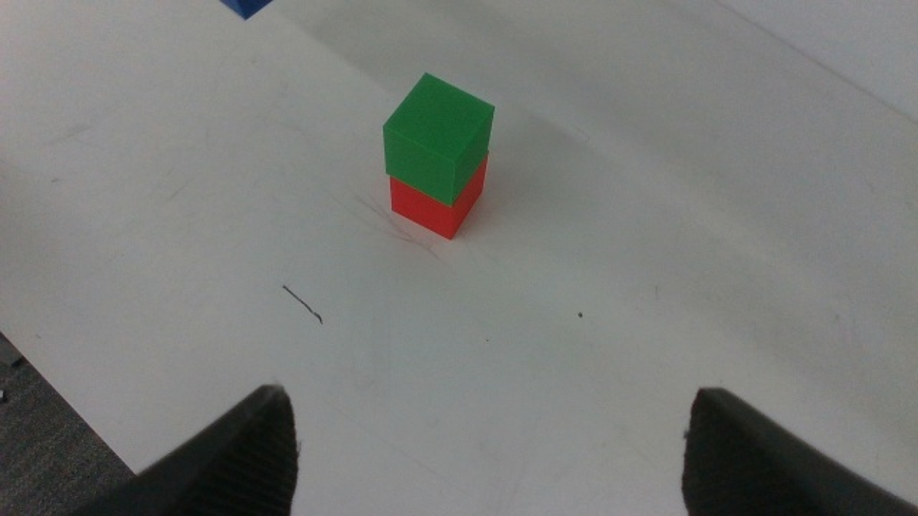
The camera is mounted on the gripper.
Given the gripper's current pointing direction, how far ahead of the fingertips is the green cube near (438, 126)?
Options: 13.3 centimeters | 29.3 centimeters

29.3 centimeters

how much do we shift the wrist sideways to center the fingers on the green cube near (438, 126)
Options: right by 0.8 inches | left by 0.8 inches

left by 0.8 inches

